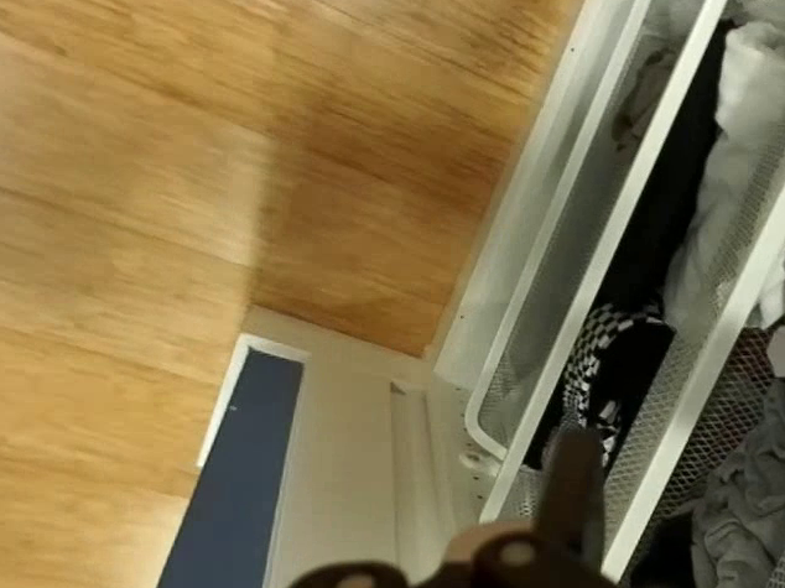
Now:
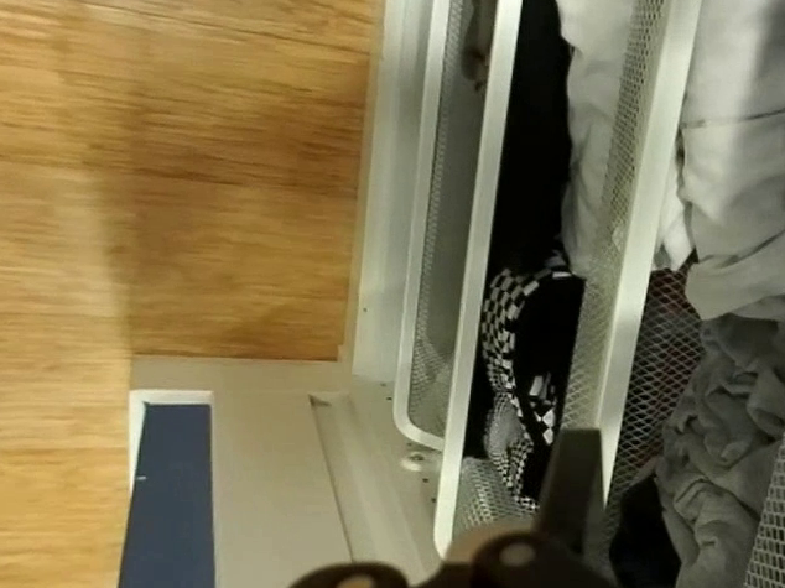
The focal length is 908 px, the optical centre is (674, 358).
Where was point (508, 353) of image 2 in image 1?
[589, 377]
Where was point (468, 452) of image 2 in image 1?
[527, 459]
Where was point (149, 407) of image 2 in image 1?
[252, 353]
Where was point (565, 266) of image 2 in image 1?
[659, 315]
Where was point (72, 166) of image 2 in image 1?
[256, 129]
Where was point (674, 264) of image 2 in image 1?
[764, 323]
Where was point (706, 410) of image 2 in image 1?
[753, 466]
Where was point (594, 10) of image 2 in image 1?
[748, 104]
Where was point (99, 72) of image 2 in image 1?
[304, 58]
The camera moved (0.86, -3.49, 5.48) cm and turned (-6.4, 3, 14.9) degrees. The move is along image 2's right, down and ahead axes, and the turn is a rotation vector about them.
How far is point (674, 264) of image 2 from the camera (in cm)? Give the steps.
In image 1: (764, 323)
Lens distortion: small
Corrected for the turn = (764, 323) rotated by (6.4, -3, -14.9) degrees = (692, 206)
Parallax in y = 206 - 264 = -58 px
Pixels from centre = 206 - 358 = -152 px
Depth = (focal length * move down - pixels from centre * move ahead) / parallax = (908 * (-3.49) - (-152) * 5.48) / (-58) = (-3168.92 - (-832.96)) / (-58) = -2335.96 / (-58) = 40.3 cm
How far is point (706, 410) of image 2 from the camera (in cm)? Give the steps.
In image 1: (753, 466)
Lens distortion: small
Corrected for the turn = (753, 466) rotated by (6.4, -3, -14.9) degrees = (717, 347)
Parallax in y = 347 - 410 = -63 px
Pixels from centre = 347 - 358 = -11 px
Depth = (focal length * move down - pixels from centre * move ahead) / parallax = (908 * (-3.49) - (-11) * 5.48) / (-63) = (-3168.92 - (-60.28)) / (-63) = -3108.64 / (-63) = 49.3 cm
